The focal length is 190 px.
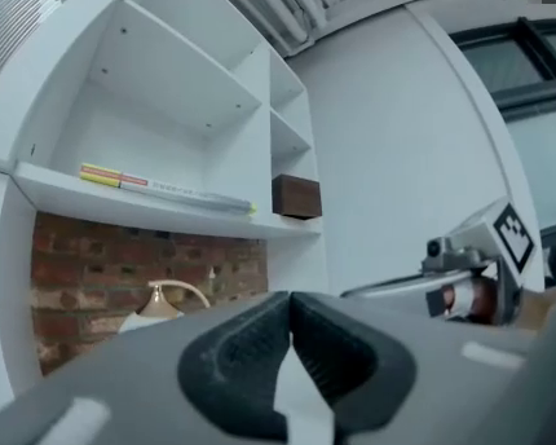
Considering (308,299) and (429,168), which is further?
(429,168)

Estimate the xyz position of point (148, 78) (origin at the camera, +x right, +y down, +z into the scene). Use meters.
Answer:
(-0.305, -0.319, 0.329)

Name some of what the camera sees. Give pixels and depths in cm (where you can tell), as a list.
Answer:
- book (166, 188): 22.8 cm
- white shelf (61, 188)

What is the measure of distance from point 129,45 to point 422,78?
124.3cm

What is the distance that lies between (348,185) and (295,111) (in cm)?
43.5

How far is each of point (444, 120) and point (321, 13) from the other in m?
1.054

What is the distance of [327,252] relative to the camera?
3.067 ft

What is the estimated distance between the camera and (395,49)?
0.798m

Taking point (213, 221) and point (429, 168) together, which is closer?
point (213, 221)

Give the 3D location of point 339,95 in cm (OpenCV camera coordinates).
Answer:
(37.1, -76.2, 99.2)

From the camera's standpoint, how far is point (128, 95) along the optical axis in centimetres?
36.2

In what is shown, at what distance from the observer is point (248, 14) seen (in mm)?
814

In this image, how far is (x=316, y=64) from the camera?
1.122m

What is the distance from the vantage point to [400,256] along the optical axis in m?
0.749

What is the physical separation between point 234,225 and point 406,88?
110.6cm

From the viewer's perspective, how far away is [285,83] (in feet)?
2.285

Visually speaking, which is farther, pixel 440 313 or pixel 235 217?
pixel 235 217

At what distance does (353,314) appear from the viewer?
0.262 ft
